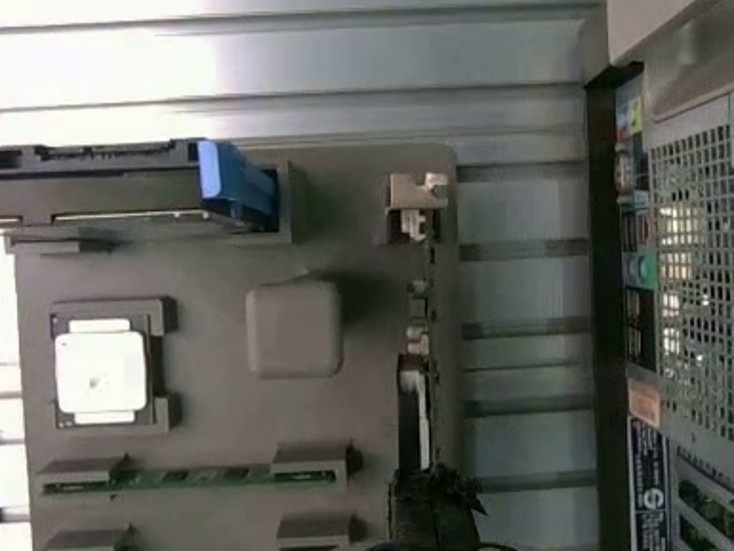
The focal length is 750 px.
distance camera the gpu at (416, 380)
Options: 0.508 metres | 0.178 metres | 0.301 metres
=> 0.301 metres
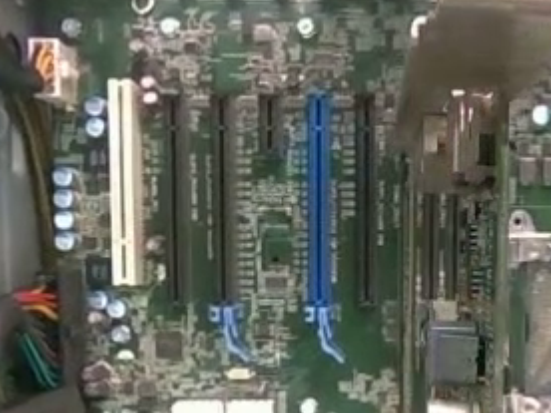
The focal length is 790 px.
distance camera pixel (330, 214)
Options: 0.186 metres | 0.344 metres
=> 0.344 metres
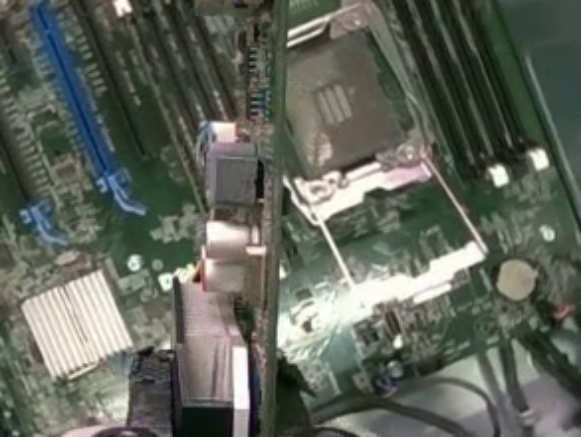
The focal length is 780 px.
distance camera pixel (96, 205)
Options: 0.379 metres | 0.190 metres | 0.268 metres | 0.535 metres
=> 0.379 metres
